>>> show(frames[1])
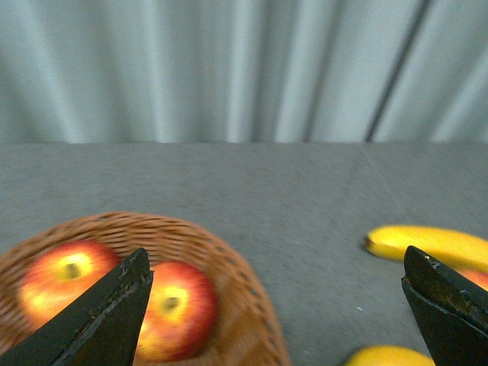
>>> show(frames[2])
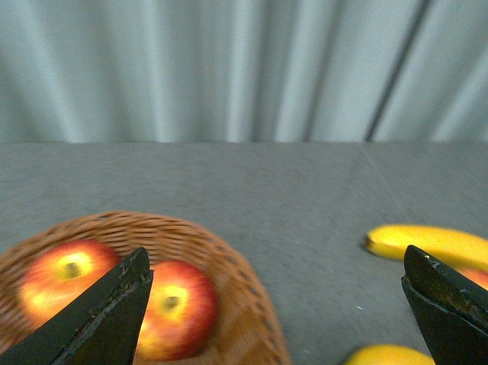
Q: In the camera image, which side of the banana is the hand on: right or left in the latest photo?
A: left
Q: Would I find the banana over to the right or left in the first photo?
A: right
